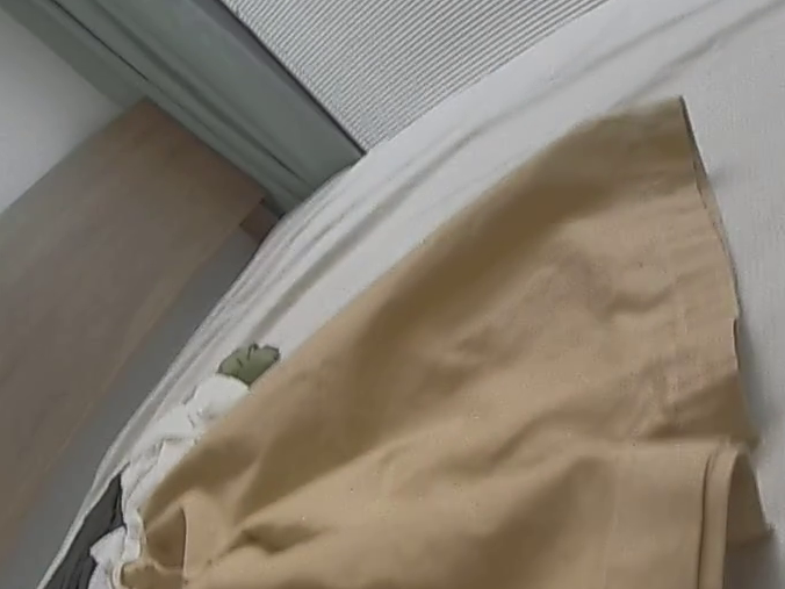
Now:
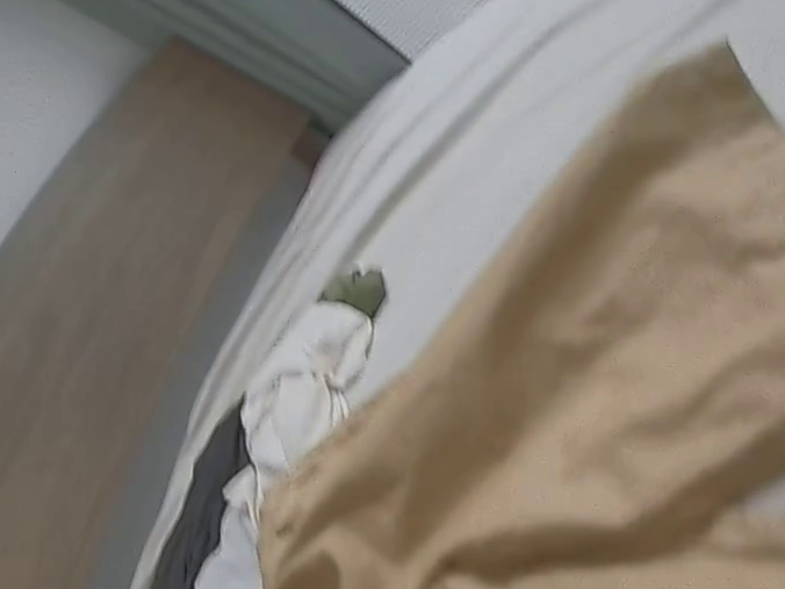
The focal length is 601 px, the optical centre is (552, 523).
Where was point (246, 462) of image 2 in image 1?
[119, 523]
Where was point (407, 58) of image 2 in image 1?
[363, 150]
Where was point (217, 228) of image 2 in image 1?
[155, 290]
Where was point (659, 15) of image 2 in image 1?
[566, 118]
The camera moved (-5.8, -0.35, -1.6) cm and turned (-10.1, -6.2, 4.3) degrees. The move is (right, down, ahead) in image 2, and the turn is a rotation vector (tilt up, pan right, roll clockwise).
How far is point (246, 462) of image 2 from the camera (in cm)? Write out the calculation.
Same point in image 1: (119, 523)
Lens distortion: too large to triangulate
Depth: about 55.4 cm
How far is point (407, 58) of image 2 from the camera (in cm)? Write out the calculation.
Same point in image 1: (363, 150)
Lens distortion: too large to triangulate
Depth: about 111.9 cm
